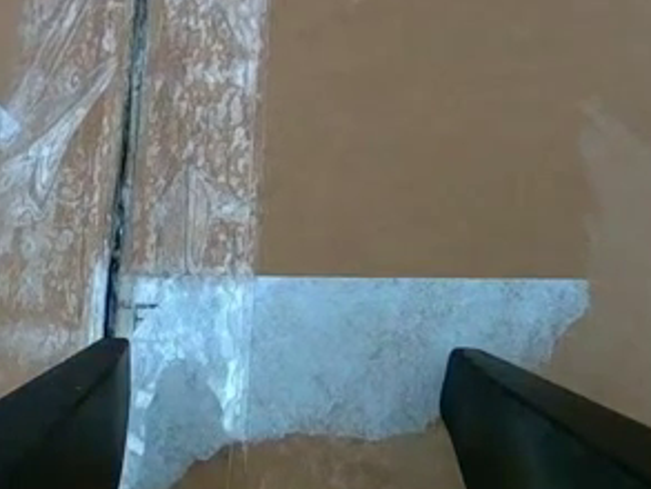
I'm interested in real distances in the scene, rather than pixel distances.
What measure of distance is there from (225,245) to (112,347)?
3.0 centimetres

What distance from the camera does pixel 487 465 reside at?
0.096m

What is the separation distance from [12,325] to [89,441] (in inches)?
1.83

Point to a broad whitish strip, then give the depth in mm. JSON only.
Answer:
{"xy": [363, 361], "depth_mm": 120}

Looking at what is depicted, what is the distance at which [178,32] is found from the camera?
0.138 meters

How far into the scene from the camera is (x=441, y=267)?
123 millimetres

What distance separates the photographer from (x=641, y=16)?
5.20 inches

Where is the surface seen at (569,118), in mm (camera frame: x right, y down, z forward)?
(40, -21, 128)

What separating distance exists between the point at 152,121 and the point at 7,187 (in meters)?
0.029

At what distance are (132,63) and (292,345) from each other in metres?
0.063

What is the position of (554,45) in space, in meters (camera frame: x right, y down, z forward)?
(0.039, -0.034, 0.131)

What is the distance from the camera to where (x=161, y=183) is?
12.2cm

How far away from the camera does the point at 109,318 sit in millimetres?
116

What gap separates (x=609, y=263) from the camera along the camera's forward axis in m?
0.121

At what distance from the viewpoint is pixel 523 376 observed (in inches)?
3.81
